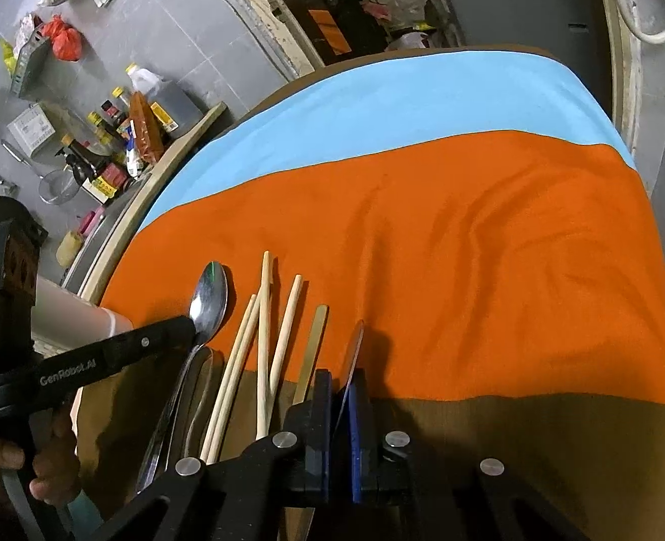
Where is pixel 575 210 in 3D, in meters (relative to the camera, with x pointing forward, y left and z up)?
(0.115, -0.118, 0.033)

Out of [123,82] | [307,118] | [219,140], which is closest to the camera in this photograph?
[307,118]

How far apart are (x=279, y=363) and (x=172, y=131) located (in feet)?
2.431

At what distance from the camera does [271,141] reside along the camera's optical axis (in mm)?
275

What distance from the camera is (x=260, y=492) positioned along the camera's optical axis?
0.056 meters

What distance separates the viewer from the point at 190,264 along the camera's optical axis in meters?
0.234

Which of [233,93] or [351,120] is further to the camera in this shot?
[233,93]

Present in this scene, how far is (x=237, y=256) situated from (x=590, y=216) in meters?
0.212

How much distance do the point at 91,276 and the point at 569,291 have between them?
656 mm

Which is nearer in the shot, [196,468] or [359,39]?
[196,468]

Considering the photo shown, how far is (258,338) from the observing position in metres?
0.158

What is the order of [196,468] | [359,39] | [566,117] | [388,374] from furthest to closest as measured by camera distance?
[359,39] > [566,117] > [388,374] > [196,468]

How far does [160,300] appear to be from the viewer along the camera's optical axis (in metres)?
0.233

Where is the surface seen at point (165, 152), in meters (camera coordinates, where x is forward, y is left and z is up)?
(0.664, 0.417, 0.307)

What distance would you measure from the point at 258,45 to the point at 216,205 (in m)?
0.513

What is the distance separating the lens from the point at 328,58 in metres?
0.619

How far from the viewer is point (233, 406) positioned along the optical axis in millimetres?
139

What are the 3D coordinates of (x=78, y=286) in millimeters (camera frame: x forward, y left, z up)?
(661, 719, -24)

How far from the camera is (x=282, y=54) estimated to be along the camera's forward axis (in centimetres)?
54.9

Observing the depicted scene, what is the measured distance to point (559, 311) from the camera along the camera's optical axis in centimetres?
9.9

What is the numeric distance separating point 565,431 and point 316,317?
0.391 ft

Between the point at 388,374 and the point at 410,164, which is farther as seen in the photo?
the point at 410,164

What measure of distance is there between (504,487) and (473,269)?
0.092 m
